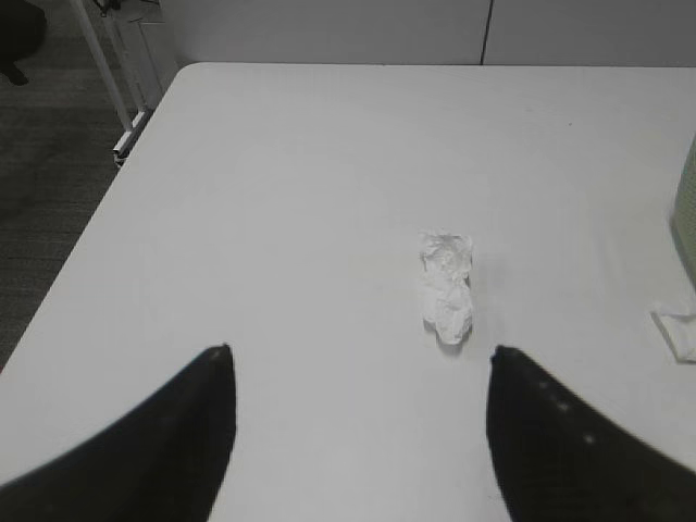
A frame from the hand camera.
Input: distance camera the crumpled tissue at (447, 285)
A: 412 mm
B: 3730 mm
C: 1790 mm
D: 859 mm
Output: A
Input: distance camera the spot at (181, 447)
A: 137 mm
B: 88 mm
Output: B
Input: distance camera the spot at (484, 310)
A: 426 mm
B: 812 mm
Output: A
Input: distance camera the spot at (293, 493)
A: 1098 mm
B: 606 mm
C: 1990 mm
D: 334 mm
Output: D
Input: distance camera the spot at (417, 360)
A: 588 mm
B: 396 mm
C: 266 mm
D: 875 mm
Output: B
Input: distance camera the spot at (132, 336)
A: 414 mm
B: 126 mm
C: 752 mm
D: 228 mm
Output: A
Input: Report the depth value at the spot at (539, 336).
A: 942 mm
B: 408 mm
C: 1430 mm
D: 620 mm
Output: B
